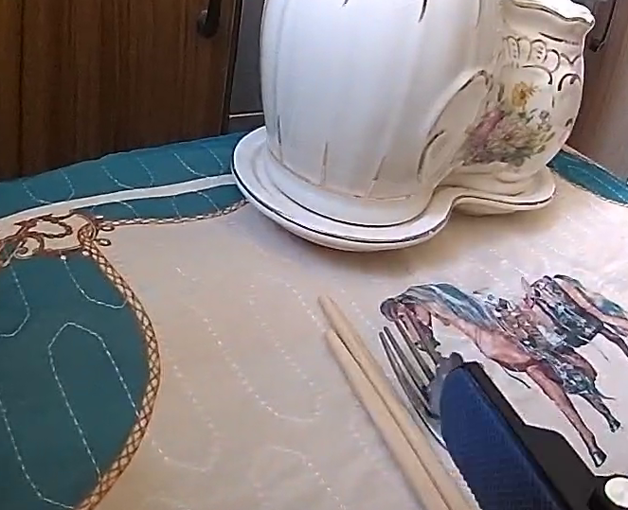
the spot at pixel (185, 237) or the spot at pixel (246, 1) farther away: spot at pixel (246, 1)
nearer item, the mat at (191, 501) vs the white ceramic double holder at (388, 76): mat
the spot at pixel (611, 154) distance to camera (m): 1.076
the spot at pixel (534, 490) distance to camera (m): 0.083
